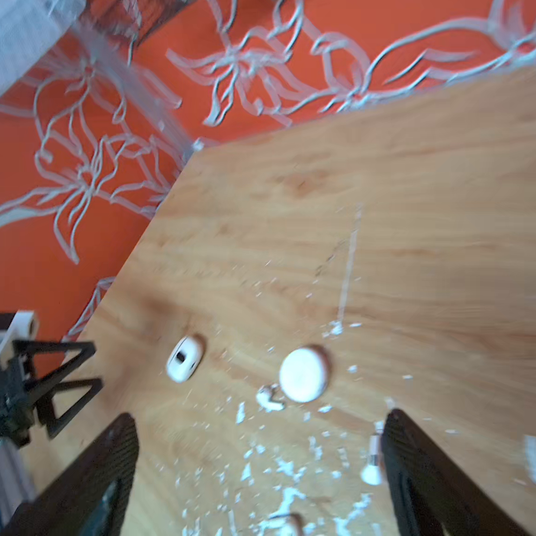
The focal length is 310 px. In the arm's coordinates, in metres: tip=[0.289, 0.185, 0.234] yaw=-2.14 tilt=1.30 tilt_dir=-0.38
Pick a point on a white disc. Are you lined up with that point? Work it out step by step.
White disc: pixel (304, 366)
Where the gripper would land, going straight down: (427, 509)
Gap right in the image ≈ -0.073 m
Gap up in the image ≈ 0.109 m
Image right, in the arm's axes = (cos(yaw), sin(yaw)) = (cos(-2.14), sin(-2.14)) = (-0.539, -0.842)
Image up, in the arm's axes = (-sin(yaw), cos(yaw)) = (0.842, -0.539)
Move = gap right · image right + gap up · image up = -0.073 · (-0.539, -0.842) + 0.109 · (0.842, -0.539) = (0.131, 0.003) m
Goal = tip + move = (0.289, 0.185) + (0.131, 0.003) = (0.420, 0.188) m
Distance to move = √(0.131² + 0.003²) = 0.131 m
Lined up (within 0.02 m)? 0.131 ≥ 0.02, so no
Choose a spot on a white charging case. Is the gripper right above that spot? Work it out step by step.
White charging case: pixel (186, 355)
Where the gripper would land, going straight down: (427, 509)
Gap right in the image ≈ -0.248 m
Gap up in the image ≈ 0.171 m
Image right, in the arm's axes = (cos(yaw), sin(yaw)) = (cos(-2.14), sin(-2.14)) = (-0.539, -0.842)
Image up, in the arm's axes = (-sin(yaw), cos(yaw)) = (0.842, -0.539)
Move = gap right · image right + gap up · image up = -0.248 · (-0.539, -0.842) + 0.171 · (0.842, -0.539) = (0.278, 0.117) m
Goal = tip + move = (0.289, 0.185) + (0.278, 0.117) = (0.567, 0.302) m
Distance to move = √(0.278² + 0.117²) = 0.302 m
Lined up (within 0.02 m)? 0.302 ≥ 0.02, so no
